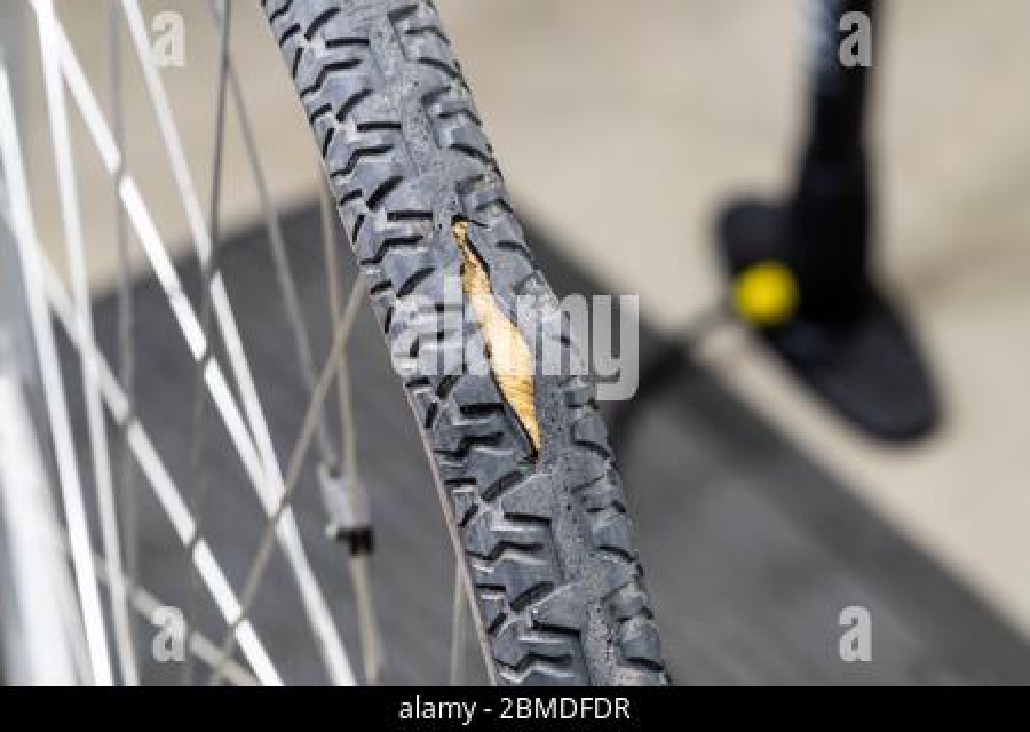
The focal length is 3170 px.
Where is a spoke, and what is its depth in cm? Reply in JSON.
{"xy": [351, 449], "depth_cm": 76.0}
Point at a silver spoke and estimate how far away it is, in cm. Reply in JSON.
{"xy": [163, 486], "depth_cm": 88.6}
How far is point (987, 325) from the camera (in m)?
1.234
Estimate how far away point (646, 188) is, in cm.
129.7
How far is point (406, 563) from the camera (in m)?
1.059
